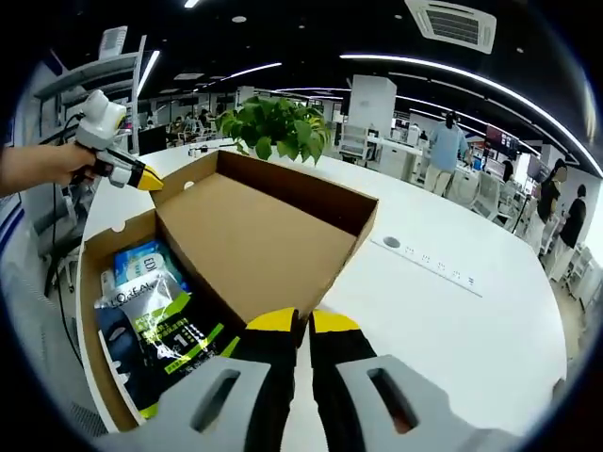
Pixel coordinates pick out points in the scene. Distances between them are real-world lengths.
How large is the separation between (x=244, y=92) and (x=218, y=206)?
6.921 metres

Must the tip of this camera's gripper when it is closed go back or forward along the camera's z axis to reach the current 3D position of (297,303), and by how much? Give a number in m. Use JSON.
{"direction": "forward", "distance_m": 0.026}

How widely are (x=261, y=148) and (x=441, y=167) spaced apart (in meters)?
2.435

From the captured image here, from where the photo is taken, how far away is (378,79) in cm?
416.9

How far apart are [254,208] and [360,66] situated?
568.0 cm

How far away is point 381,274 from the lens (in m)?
0.320

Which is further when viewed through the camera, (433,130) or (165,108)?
(165,108)

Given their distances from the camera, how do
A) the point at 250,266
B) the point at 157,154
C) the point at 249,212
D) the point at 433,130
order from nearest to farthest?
1. the point at 250,266
2. the point at 249,212
3. the point at 157,154
4. the point at 433,130

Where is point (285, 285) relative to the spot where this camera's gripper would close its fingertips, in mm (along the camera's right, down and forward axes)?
(-26, -1, 38)

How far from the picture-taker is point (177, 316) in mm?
151

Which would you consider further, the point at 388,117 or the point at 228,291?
the point at 388,117

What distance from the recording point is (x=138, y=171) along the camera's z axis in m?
0.218

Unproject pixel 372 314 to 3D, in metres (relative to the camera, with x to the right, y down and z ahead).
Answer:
(0.099, 0.131, 0.246)

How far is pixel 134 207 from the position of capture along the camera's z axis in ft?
1.420

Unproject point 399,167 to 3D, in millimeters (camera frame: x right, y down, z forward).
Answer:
(1484, -845, 2691)

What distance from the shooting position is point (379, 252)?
1.219ft

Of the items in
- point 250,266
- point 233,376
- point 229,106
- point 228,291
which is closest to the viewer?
point 233,376

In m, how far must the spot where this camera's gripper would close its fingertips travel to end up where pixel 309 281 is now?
0.041

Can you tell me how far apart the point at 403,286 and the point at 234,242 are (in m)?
0.275

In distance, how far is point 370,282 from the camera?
0.304 metres

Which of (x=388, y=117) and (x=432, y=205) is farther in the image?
(x=388, y=117)

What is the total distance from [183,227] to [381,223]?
0.434 metres

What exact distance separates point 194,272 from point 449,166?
106.70 inches

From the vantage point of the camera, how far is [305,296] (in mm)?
158

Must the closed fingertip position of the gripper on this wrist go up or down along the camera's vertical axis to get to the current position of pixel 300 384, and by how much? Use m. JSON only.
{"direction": "down", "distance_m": 0.117}

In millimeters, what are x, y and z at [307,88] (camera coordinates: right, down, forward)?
(166, -4371, 5445)

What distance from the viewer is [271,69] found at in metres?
4.604
